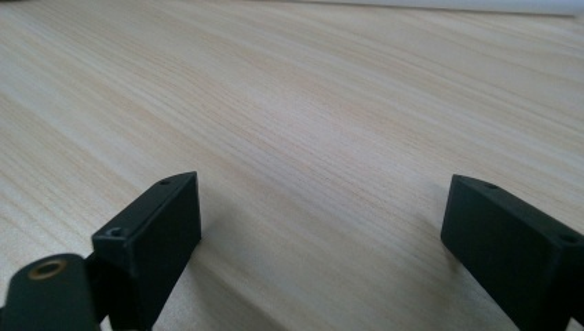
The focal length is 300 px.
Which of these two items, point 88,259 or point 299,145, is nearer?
point 88,259

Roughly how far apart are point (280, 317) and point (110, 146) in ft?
0.298

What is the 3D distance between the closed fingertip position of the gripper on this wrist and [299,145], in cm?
1.7

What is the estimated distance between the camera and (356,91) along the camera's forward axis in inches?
5.23

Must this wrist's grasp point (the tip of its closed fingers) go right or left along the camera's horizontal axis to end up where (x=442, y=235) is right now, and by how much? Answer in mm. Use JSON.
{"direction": "right", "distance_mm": 42}

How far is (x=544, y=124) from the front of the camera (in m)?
0.125

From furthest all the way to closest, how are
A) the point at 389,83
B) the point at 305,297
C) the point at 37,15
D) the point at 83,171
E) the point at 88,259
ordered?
the point at 37,15
the point at 389,83
the point at 83,171
the point at 305,297
the point at 88,259

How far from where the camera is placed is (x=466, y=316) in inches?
3.52

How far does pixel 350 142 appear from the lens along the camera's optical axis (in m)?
0.120

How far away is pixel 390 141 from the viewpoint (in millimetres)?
120

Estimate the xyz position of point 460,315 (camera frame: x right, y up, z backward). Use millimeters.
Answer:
(51, -45, -90)

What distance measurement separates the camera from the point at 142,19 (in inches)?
6.14

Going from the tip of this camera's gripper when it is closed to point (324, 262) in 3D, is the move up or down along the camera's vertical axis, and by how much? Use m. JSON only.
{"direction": "down", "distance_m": 0.025}

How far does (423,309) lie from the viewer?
3.55 inches

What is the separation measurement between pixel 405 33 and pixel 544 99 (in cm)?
6.9

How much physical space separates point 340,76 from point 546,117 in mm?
89

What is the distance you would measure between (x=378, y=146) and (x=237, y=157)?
5.5 cm

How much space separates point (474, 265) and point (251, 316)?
0.208 feet

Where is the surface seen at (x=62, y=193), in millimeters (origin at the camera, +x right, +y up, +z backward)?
(-83, -10, -108)

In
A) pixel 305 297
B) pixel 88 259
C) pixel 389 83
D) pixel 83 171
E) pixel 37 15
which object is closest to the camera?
pixel 88 259

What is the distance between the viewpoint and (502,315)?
0.090 metres

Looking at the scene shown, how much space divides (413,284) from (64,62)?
0.577 ft

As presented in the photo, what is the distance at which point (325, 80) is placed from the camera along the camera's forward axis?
13.6cm

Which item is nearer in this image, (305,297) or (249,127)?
(305,297)

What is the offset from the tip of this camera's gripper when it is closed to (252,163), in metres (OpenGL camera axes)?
(-0.024, 0.007, -0.002)

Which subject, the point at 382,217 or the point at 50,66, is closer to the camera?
the point at 382,217

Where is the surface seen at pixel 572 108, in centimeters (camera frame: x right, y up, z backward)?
(12.2, 2.5, -12.9)
